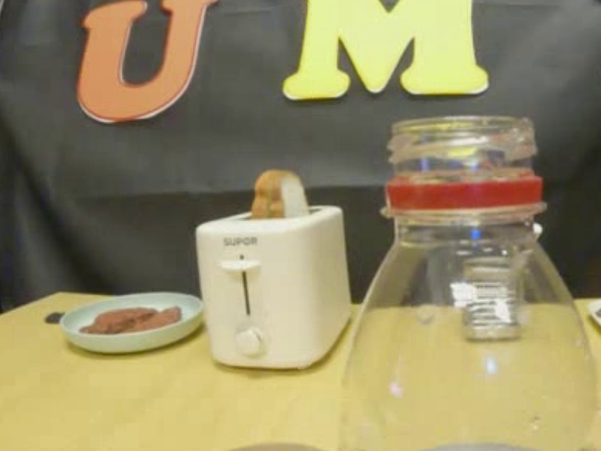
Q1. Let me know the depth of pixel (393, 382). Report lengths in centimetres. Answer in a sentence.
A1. Pixel (393, 382) has a depth from the camera of 9.1 centimetres.

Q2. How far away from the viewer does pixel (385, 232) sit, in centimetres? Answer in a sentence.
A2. Pixel (385, 232) is at a depth of 81.8 centimetres.

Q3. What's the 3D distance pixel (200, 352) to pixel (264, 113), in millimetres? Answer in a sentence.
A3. Taking depth into account, pixel (200, 352) and pixel (264, 113) are 503 millimetres apart.

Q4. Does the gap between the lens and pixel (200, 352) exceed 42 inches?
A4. No

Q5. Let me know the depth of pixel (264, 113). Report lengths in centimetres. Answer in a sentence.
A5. Pixel (264, 113) appears at a camera distance of 88.9 centimetres.

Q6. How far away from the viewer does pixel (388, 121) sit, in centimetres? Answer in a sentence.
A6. The distance from the camera to pixel (388, 121) is 82.9 centimetres.

